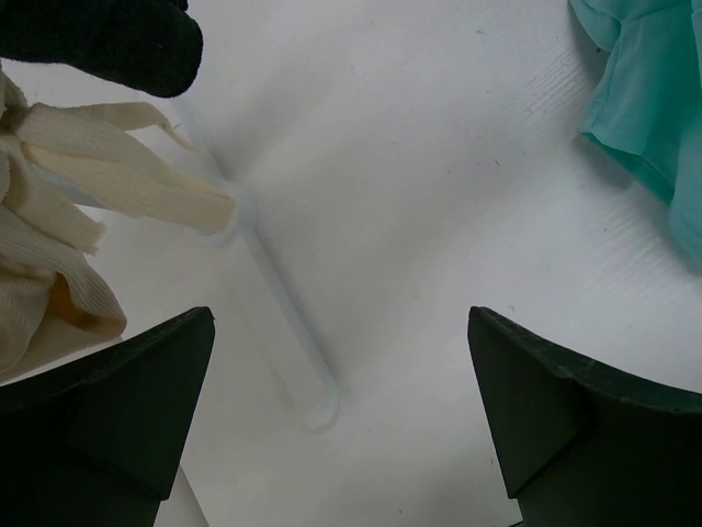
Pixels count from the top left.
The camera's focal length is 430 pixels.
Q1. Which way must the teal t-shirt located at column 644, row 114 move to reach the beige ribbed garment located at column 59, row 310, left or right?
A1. Left

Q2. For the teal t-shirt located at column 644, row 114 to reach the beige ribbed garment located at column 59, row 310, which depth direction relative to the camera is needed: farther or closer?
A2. Closer

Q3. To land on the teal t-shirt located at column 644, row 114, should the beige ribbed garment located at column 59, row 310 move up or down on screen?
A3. Up

